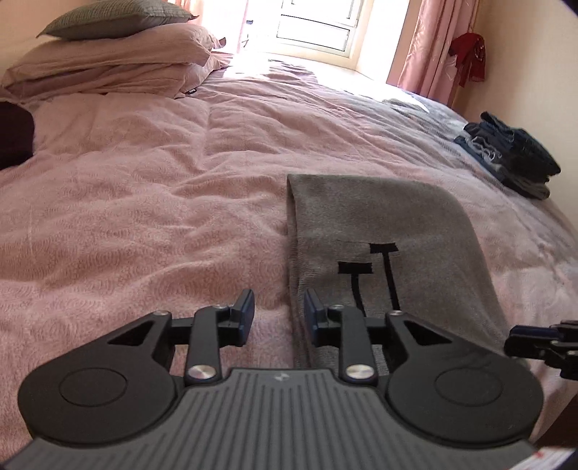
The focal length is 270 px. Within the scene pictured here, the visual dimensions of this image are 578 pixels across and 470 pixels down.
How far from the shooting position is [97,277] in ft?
0.539

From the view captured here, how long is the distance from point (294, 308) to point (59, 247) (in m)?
0.192

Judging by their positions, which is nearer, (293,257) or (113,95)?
(293,257)

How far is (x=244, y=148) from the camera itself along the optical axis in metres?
0.382

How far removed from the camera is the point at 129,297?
15.1 cm

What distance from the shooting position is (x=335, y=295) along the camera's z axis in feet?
0.561

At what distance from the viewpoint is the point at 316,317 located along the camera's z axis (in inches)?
4.11

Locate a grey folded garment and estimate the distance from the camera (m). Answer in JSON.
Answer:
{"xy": [379, 224], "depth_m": 0.219}

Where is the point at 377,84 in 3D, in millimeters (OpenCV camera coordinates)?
(484, -751, 1160)

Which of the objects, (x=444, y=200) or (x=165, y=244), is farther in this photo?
(x=444, y=200)

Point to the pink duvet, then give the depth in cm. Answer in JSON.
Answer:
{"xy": [144, 202], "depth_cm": 23.5}

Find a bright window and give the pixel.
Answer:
[318, 25]

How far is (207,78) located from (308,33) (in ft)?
6.669

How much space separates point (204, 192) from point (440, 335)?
0.852 ft

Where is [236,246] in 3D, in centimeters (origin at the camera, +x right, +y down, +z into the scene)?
(-3.4, 1.0, 20.5)

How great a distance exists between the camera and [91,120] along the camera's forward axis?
0.381 metres

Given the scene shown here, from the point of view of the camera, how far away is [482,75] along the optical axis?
4.763 feet

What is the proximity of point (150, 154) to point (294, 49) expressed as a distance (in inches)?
97.79

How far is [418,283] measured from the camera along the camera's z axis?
0.185 metres

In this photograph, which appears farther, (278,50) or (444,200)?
(278,50)
